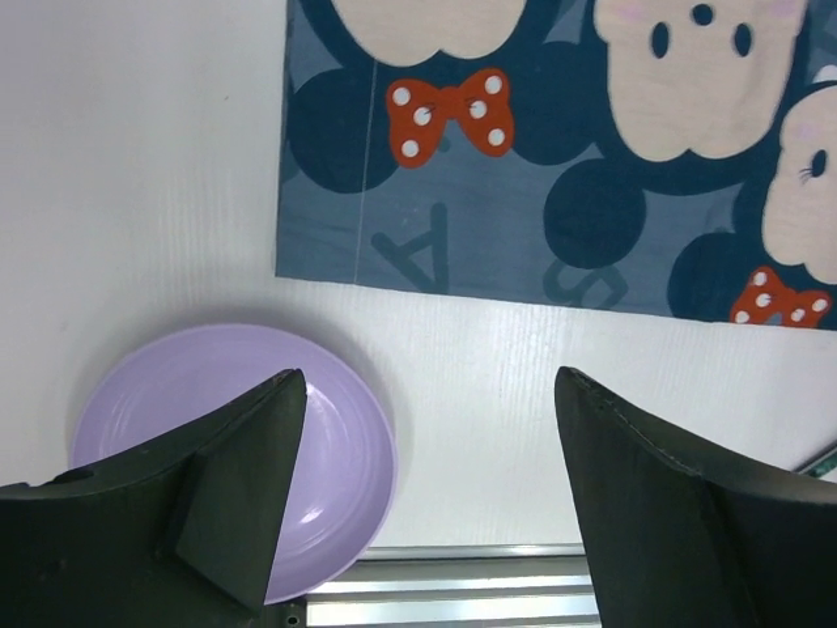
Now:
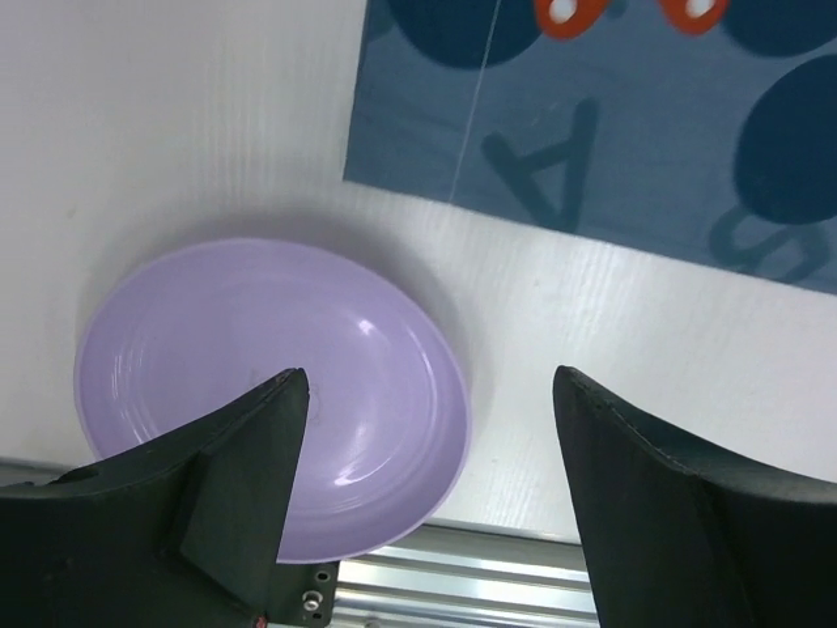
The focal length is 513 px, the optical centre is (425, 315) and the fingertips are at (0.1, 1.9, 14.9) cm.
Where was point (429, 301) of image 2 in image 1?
[352, 360]
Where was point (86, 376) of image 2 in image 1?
[78, 459]
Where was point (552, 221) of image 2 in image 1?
[430, 288]
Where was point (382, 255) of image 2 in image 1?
[311, 329]
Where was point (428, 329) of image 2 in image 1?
[355, 382]
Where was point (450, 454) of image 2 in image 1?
[382, 488]
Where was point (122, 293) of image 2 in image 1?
[109, 384]
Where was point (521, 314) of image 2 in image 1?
[422, 361]
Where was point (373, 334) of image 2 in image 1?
[313, 393]
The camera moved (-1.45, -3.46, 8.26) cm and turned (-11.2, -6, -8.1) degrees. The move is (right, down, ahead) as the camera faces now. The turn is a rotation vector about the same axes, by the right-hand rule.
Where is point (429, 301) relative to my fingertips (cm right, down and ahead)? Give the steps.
In image 1: (352, 360)
Lens distortion: small
Without the rotation = (352, 360) rotated by (11.2, 6, 8.1) degrees = (408, 253)
Parallax in y = 253 - 301 = -48 px
Pixels from centre = 253 - 315 = -62 px
Depth = (focal length * move down - pixels from centre * move ahead) / parallax = (513 * (-3.46) - (-62) * 8.26) / (-48) = (-1774.98 - (-512.12)) / (-48) = -1262.86 / (-48) = 26.3 cm
Right of the camera = (x - centre x) * depth / focal length = (429 - 425) * 26.3 / 513 = 0.2 cm
Down from the camera = (y - centre y) * depth / focal length = (301 - 315) * 26.3 / 513 = -0.7 cm
Offset = (right, down, depth) - fingertips = (0.2, -0.7, 26.3) - (0.1, 1.9, 14.9) = (0.1, -2.6, 11.4) cm
Between the fingers? no
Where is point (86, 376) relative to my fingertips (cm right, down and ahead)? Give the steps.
In image 1: (78, 459)
Lens distortion: small
Without the rotation = (78, 459) rotated by (11.2, 6, 8.1) degrees = (150, 308)
Parallax in y = 308 - 376 = -68 px
Pixels from centre = 308 - 315 = -7 px
Depth = (focal length * move down - pixels from centre * move ahead) / parallax = (513 * (-3.46) - (-7) * 8.26) / (-68) = (-1774.98 - (-57.82)) / (-68) = -1717.16 / (-68) = 25.3 cm
Right of the camera ~ -16.9 cm
Down from the camera ~ 3.0 cm
Offset = (right, down, depth) - fingertips = (-16.9, 3.0, 25.3) - (0.1, 1.9, 14.9) = (-17.0, 1.1, 10.4) cm
Between the fingers? no
